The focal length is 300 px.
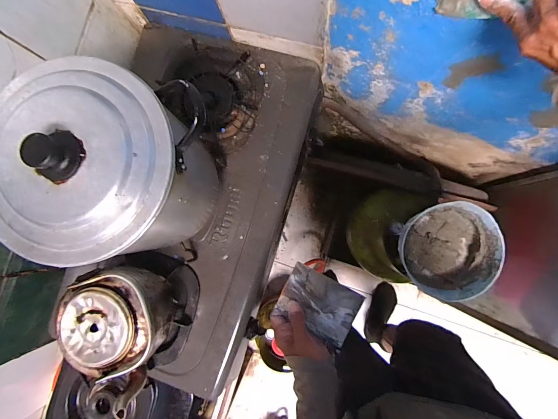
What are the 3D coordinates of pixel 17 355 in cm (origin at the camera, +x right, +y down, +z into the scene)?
(-60.2, 33.7, 68.8)

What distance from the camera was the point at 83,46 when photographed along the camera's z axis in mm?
586

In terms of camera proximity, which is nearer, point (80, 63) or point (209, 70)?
point (80, 63)

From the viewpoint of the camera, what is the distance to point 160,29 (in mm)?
669

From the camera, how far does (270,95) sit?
62.8cm

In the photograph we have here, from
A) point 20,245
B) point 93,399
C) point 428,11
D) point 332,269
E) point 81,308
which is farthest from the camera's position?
point 332,269

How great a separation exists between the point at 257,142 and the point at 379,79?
28.9 cm

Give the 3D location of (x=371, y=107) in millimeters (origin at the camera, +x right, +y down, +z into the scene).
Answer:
(235, -259, 781)

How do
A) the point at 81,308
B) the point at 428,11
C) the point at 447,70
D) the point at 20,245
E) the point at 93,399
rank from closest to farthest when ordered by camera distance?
the point at 20,245 < the point at 428,11 < the point at 81,308 < the point at 447,70 < the point at 93,399

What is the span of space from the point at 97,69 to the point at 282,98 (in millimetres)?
354

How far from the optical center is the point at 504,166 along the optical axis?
874mm

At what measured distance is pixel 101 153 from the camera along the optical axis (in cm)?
33.1

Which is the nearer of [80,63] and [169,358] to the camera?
[80,63]

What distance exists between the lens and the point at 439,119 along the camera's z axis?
0.725 m

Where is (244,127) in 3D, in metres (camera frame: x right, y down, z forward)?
(-0.070, -0.165, 0.616)

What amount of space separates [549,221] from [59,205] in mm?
1018

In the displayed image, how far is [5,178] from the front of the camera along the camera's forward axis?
0.335 m

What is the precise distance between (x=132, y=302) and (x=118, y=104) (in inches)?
12.70

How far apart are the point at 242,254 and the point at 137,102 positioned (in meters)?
0.357

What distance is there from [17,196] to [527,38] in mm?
589

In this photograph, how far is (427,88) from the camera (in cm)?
62.8

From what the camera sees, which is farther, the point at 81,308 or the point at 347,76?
the point at 347,76

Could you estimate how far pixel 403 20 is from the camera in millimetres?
470
